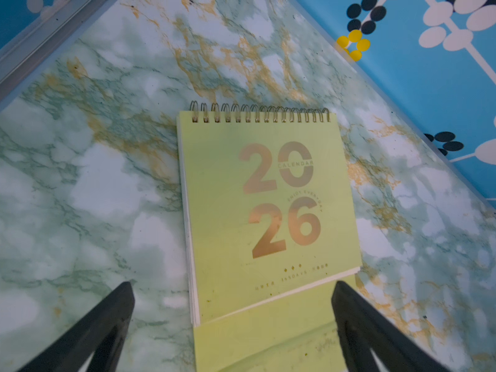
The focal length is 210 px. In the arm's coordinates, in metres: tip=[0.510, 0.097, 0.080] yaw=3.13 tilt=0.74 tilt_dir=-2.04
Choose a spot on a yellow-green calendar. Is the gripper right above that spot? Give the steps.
Yellow-green calendar: at (269, 219)
Spot straight below the gripper: (198, 265)
Gap right in the picture ~ 0.062 m
Gap up in the picture ~ 0.030 m
Picture right, in the arm's axes = (cos(yaw), sin(yaw)) = (cos(3.13), sin(3.13)) = (-1.000, 0.012)
Picture up, in the arm's axes = (-sin(yaw), cos(yaw)) = (-0.012, -1.000)
Move = gap right * picture right + gap up * picture up = 0.062 * (-1.000, 0.012) + 0.030 * (-0.012, -1.000) = (-0.062, -0.029) m
New position = tip + move = (0.510, 0.097) + (-0.062, -0.029) = (0.448, 0.068) m
Distance to move = sqrt((-0.062)**2 + (-0.029)**2) = 0.068 m
Lined up (within 0.02 m)? 0.068 >= 0.02, so no
